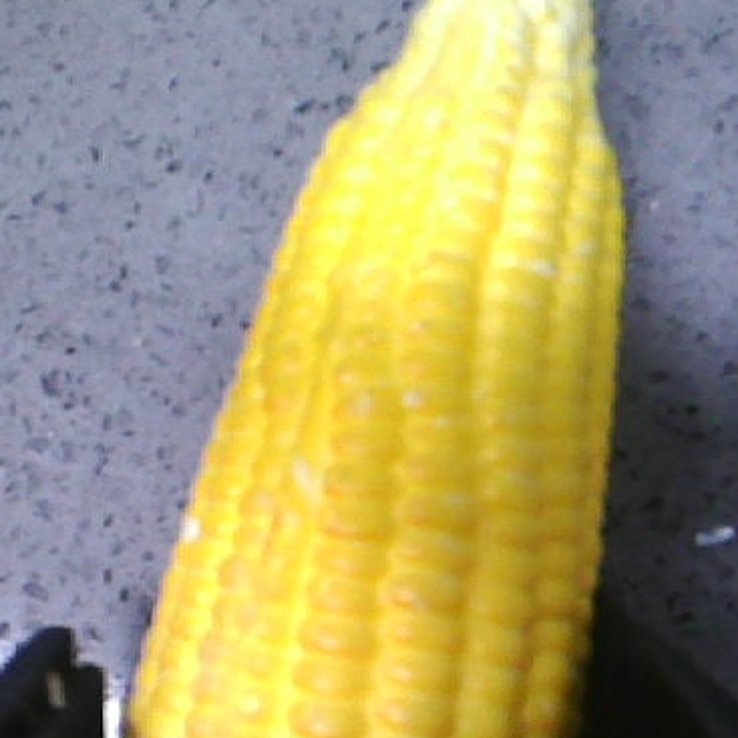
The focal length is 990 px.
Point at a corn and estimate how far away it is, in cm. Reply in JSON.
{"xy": [350, 728], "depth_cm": 9.4}
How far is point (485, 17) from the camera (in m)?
0.123
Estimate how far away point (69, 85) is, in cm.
16.3
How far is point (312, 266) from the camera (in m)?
0.115
